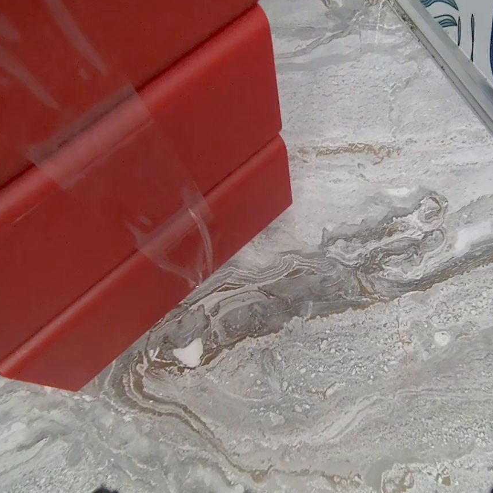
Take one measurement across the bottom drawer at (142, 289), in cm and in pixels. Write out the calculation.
Actual span ≈ 20.3 cm
Opposite edges: (31, 382), (288, 170)
Span in the image = √((288 - 31)² + (382 - 170)²) = 333 px
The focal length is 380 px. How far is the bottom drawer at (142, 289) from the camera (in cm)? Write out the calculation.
Distance = focal length · actual span / span in the image = 380 · 20.3 / 333 = 23.2 cm
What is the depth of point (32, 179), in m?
0.150
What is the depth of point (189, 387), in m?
0.269
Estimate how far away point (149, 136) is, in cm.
17.4
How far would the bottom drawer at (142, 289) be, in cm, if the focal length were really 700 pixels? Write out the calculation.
Distance = focal length · actual span / span in the image = 700 · 20.3 / 333 = 42.7 cm
